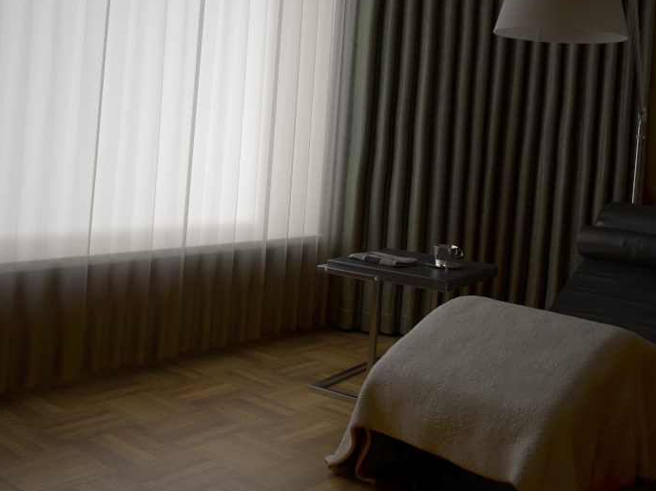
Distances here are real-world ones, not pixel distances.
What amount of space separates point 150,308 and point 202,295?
0.85 feet

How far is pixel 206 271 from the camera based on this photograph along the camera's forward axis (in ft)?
12.0

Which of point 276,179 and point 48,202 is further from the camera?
point 276,179

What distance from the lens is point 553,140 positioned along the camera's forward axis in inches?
170

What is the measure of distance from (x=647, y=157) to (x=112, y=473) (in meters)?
3.21

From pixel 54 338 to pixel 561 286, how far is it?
252 centimetres

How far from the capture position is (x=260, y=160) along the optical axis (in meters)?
3.79

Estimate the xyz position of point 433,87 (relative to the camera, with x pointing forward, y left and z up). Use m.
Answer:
(4.17, -0.53, 0.79)

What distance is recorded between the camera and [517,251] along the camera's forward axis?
14.3ft

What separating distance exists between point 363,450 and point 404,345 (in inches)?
12.8

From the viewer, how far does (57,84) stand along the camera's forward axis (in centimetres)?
298

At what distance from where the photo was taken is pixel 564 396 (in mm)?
2234

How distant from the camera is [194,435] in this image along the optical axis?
2.87 metres

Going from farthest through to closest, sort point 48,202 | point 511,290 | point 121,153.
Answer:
point 511,290
point 121,153
point 48,202

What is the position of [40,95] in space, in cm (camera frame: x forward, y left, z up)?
(297, 102, 53)

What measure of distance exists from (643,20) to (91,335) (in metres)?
3.05

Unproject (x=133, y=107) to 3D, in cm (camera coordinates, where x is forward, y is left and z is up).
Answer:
(323, 75, 53)

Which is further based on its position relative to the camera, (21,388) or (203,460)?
(21,388)

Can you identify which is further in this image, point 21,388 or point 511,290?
point 511,290

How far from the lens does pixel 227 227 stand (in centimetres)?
371

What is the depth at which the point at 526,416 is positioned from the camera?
2.21 metres

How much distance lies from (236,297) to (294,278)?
13.7 inches

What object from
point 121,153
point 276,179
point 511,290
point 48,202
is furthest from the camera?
point 511,290
